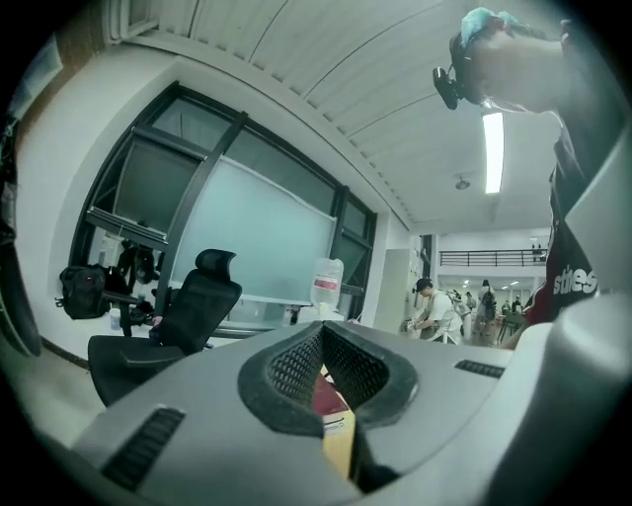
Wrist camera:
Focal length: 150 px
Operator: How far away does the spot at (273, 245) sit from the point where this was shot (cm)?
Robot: 155.6 cm.
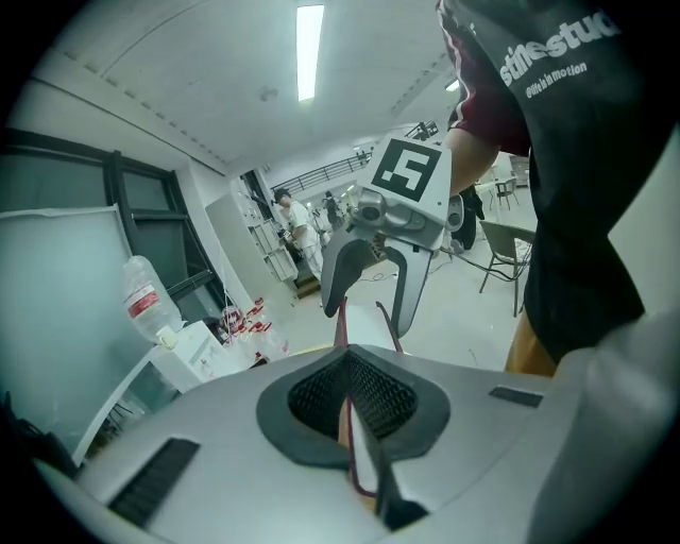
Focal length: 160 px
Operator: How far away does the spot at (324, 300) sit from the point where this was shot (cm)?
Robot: 17.4 cm.
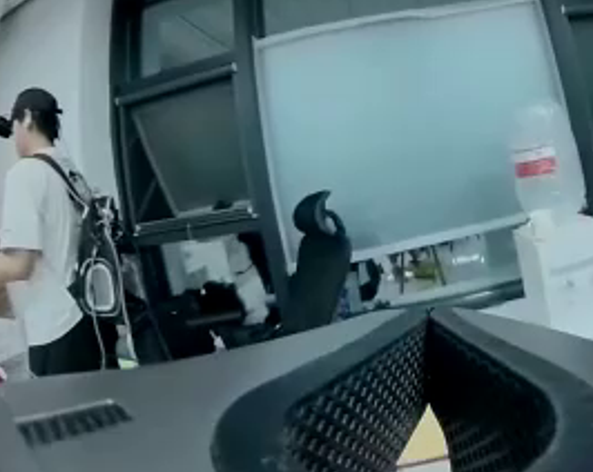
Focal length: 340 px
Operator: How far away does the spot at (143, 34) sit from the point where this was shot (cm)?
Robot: 212.8 cm.
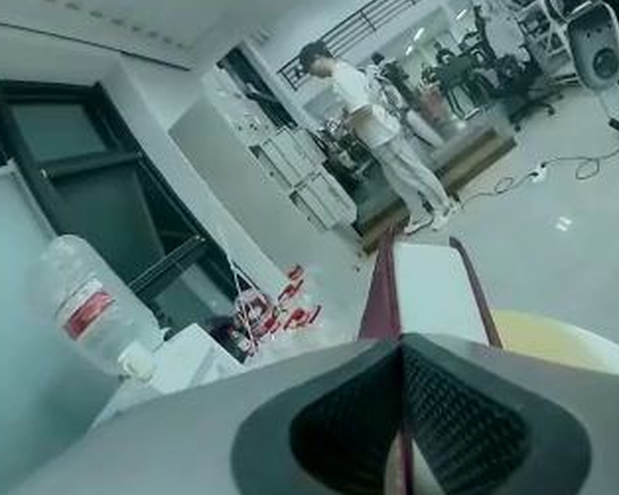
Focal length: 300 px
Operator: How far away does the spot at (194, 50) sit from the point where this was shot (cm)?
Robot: 293.4 cm.
